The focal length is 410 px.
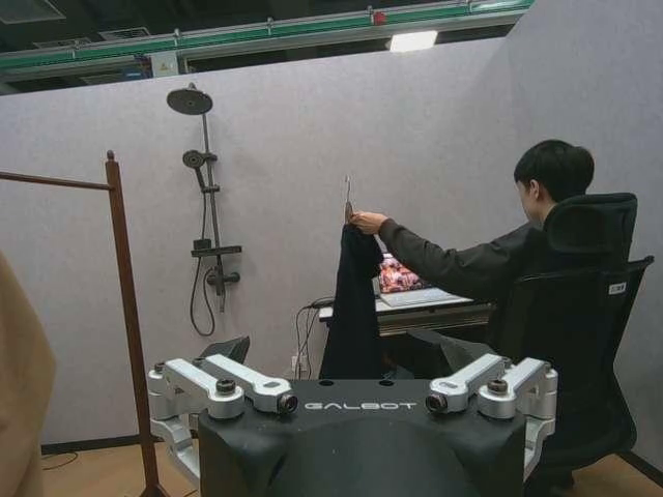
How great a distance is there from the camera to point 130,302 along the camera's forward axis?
1576 mm

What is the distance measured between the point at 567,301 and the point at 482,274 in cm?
21.8

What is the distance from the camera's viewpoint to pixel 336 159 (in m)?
2.353

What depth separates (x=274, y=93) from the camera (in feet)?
7.719

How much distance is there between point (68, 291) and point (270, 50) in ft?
9.812

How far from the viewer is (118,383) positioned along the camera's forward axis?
238.9cm

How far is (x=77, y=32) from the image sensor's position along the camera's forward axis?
4385mm

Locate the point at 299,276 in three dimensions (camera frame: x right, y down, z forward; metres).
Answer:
(-0.156, 0.149, 2.364)

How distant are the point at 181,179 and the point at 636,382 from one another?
239.7cm

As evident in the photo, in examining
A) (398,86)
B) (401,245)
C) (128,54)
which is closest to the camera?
(401,245)

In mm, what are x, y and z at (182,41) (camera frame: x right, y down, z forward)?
(-1430, -2086, 3999)

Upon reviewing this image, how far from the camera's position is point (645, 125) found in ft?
4.582

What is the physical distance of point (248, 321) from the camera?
2.371 meters

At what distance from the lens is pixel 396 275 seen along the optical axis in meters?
2.146

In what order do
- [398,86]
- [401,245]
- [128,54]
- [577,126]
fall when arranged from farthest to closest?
[128,54] > [398,86] > [577,126] > [401,245]

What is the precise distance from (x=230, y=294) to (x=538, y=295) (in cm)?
174.7

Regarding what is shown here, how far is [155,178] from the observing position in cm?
237.0

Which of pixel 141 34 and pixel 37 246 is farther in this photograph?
pixel 141 34

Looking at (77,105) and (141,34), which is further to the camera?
(141,34)

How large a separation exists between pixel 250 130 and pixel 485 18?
298.7cm

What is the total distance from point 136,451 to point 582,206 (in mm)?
2496

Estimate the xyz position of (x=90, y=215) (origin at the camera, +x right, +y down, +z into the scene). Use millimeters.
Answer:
(-1395, -210, 2380)

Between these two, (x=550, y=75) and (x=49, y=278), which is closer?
(x=550, y=75)
